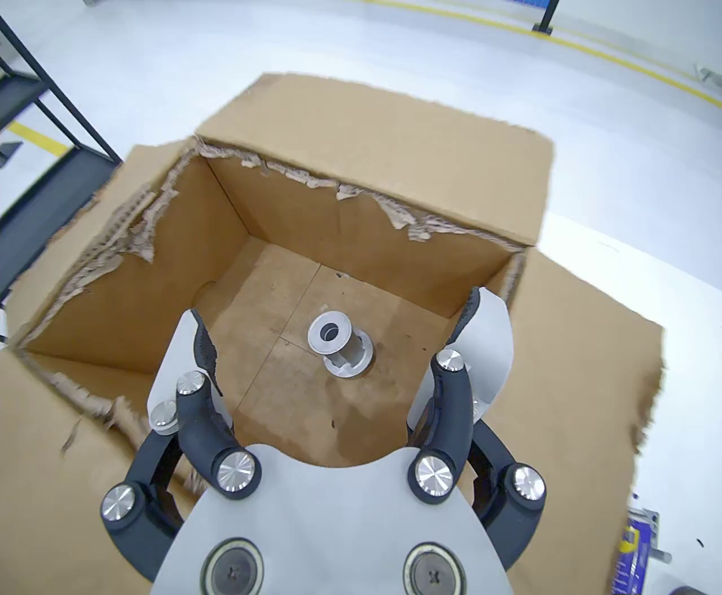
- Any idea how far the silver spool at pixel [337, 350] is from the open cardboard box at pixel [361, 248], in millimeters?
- 107 millimetres
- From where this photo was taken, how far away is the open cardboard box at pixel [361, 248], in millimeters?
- 284 millimetres
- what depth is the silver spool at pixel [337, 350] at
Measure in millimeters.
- 247 millimetres
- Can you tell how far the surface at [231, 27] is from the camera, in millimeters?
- 2020 millimetres
